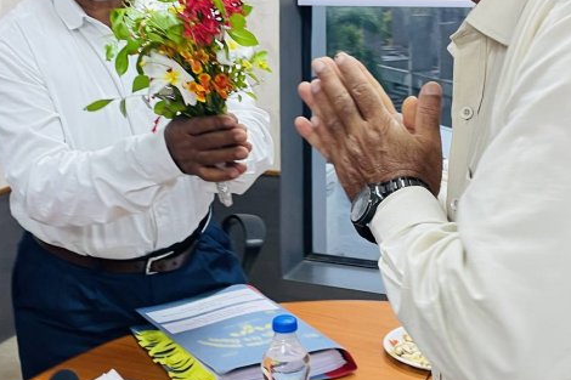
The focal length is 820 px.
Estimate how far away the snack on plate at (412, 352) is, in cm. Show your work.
Endpoints: (395, 329), (427, 370)
Physical span ~ 10.9 cm
Span in the image = sqrt((427 - 395)**2 + (370 - 329)**2) = 52 px
Distance from the camera = focal length * physical span / span in the image = 820 * 10.9 / 52 = 171.9 cm
